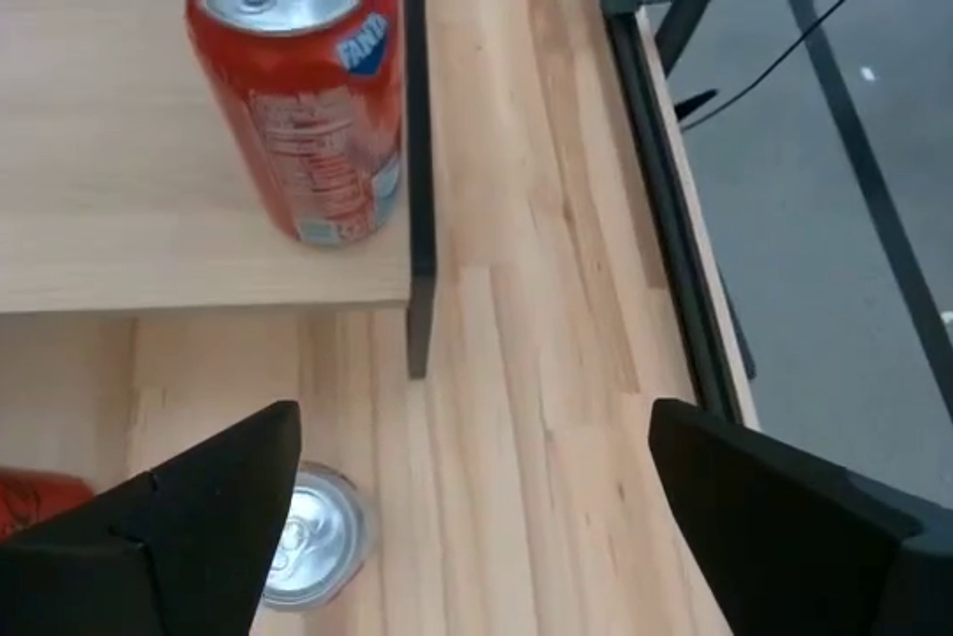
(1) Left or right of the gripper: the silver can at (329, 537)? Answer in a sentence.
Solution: The side of the gripper that the silver can at (329, 537) is on is the left.
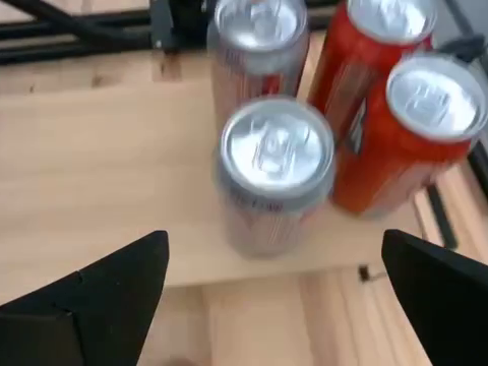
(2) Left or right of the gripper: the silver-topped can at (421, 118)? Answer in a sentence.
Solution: The side of the gripper that the silver-topped can at (421, 118) is on is the right.
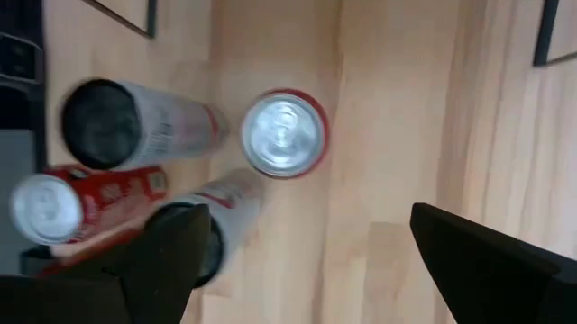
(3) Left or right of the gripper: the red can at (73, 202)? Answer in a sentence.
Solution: The side of the gripper that the red can at (73, 202) is on is the left.
